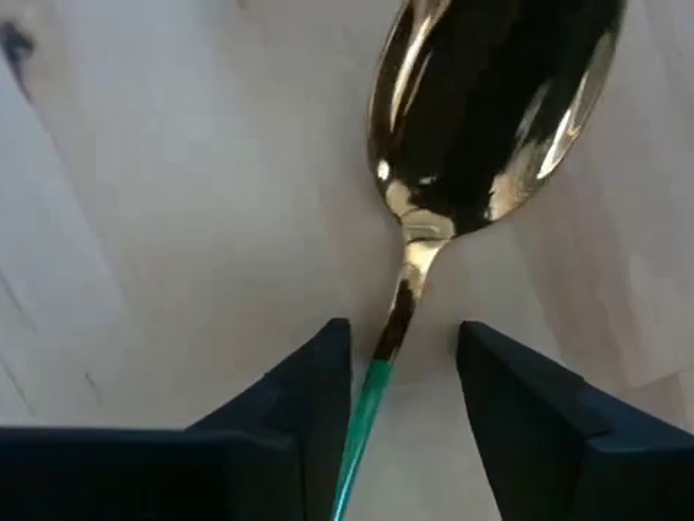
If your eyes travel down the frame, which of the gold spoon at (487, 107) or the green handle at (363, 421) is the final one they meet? the green handle
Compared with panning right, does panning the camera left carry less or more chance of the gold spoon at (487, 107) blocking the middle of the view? less
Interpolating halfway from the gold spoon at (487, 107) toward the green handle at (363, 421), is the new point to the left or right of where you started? left
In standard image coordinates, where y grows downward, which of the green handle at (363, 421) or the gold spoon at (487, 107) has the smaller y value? the gold spoon
